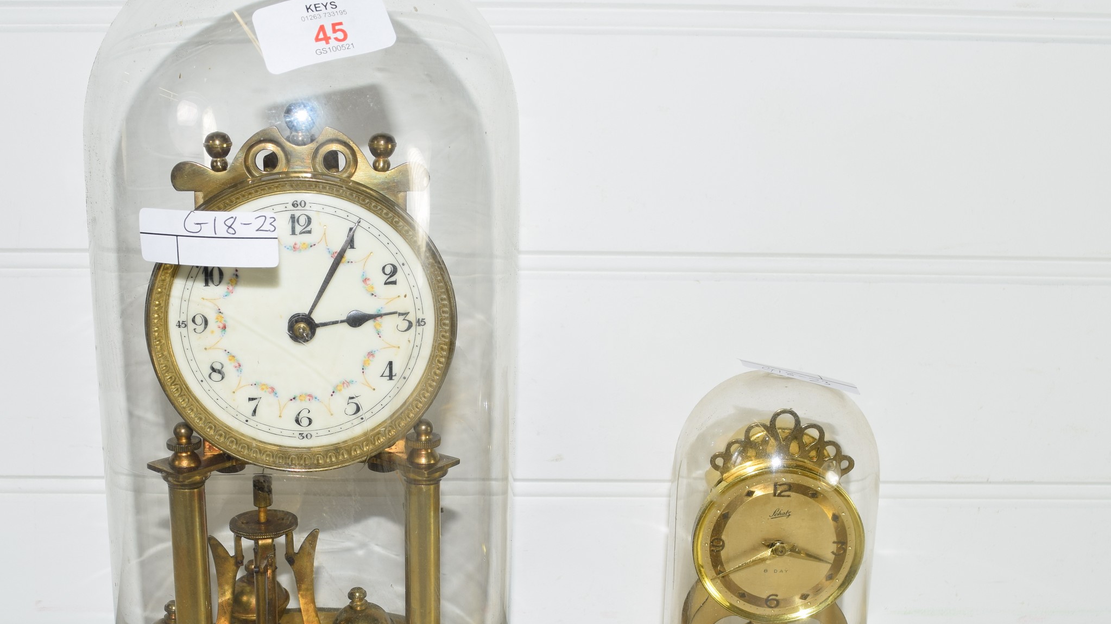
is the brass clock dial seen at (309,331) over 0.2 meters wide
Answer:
No
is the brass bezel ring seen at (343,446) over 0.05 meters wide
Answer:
Yes
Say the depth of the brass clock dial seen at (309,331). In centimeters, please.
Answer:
Estimated at 47.9 centimeters.
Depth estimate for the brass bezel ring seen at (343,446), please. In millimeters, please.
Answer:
489 millimeters or so.
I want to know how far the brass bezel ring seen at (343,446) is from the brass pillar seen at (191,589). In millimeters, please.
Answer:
Around 71 millimeters.
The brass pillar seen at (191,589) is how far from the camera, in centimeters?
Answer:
About 50.0 centimeters from the camera.
